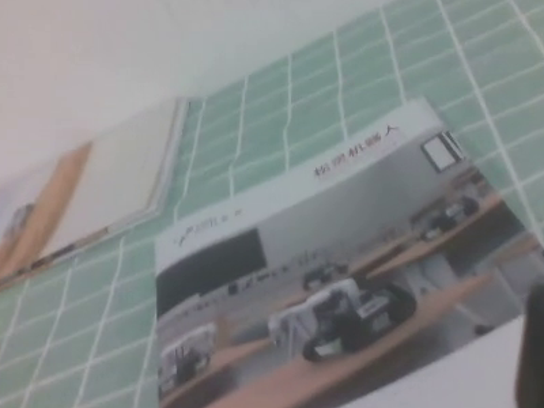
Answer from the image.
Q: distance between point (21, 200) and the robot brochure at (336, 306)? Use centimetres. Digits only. 48.5
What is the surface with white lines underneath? The green surface with white lines is under two printed booklets.
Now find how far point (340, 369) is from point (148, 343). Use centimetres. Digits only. 15.9
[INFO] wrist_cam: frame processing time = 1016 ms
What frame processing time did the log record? The log recorded a frame processing time of 1016 ms.
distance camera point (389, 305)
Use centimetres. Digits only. 41.6
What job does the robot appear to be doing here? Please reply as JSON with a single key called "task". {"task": "unclear from one photo, possibly handling printed booklets"}
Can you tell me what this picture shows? It is a blurry view of a brochure with a picture of machines on its cover, lying on a green surface with white grid lines, with another booklet to the left.
